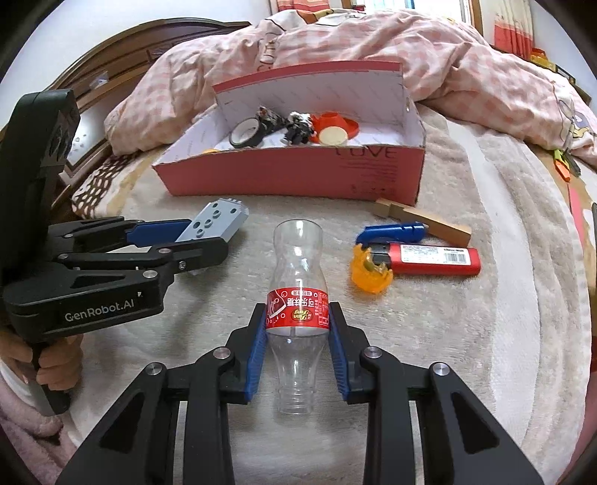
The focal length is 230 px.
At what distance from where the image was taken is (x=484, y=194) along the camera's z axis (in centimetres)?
15.6

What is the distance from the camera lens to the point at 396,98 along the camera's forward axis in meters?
0.224

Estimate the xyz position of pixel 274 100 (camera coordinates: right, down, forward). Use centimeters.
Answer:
(-3.5, -21.6, 27.9)

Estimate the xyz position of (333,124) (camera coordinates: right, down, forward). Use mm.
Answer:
(41, -150, 241)

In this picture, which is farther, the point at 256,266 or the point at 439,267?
the point at 256,266

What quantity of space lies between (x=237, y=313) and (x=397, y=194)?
0.148 meters

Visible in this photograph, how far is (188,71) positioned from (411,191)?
1.706ft

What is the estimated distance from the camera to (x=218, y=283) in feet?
0.536

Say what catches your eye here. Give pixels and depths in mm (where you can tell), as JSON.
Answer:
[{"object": "clear plastic bottle", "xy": [297, 254]}, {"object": "box", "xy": [291, 175], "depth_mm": 182}, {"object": "red lighter-shaped case", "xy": [437, 257], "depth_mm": 126}, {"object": "wooden block", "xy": [449, 231], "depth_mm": 132}, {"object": "plate", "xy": [218, 218], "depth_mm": 167}]

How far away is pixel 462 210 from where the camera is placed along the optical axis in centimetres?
15.4

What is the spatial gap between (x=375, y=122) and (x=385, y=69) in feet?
0.263

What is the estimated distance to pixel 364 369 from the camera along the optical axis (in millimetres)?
70

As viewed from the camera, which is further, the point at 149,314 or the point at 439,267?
the point at 439,267

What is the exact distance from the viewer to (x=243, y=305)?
14.9 centimetres

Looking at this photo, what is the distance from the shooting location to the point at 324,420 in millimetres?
97

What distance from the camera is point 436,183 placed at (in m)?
0.181

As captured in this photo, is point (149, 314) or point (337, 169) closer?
point (149, 314)

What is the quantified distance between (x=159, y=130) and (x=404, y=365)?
23.23 inches
